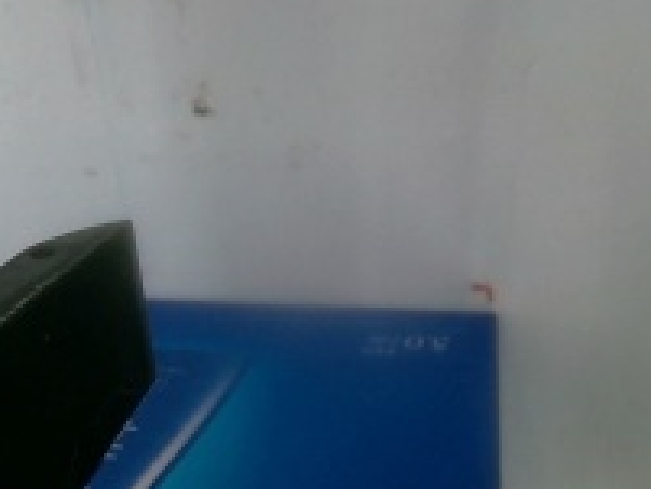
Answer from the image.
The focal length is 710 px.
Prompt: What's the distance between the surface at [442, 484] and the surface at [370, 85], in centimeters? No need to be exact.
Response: Roughly 15 centimeters.

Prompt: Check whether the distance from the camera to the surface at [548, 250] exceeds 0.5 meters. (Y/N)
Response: N.

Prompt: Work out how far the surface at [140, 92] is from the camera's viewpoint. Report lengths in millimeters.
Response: The depth is 289 millimeters.

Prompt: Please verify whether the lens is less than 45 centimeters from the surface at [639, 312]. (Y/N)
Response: Y.

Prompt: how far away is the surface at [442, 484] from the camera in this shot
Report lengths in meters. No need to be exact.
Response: Estimated at 0.20 meters.

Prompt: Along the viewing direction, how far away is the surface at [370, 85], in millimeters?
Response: Roughly 268 millimeters from the viewpoint.

